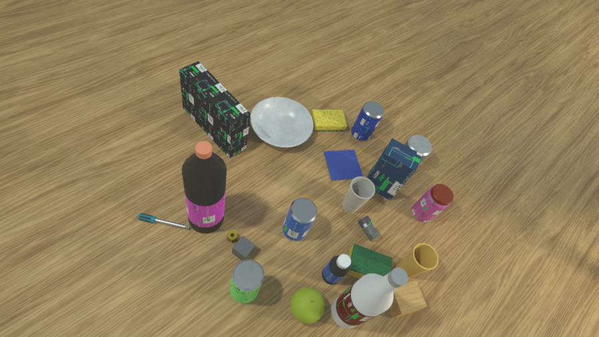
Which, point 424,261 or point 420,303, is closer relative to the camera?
point 420,303

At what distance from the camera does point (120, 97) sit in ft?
3.525

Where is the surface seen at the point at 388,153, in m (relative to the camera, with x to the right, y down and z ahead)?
(0.230, -0.039, 0.945)

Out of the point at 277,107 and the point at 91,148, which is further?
the point at 277,107

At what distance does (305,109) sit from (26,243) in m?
0.783

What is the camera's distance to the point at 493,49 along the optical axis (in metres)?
1.591

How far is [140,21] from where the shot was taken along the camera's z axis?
4.119 feet

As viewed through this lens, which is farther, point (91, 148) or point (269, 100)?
point (269, 100)

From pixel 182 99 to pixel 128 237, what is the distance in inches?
16.37

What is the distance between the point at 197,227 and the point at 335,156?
46.0cm

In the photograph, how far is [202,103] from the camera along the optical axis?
972 mm

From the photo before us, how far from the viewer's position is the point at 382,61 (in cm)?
139.8

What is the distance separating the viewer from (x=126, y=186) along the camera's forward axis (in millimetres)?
933

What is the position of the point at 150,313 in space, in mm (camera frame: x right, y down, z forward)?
(-323, 314, 792)

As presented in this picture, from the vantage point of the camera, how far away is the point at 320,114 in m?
1.154

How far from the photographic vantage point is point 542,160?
128.3cm

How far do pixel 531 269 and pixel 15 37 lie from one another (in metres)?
1.671
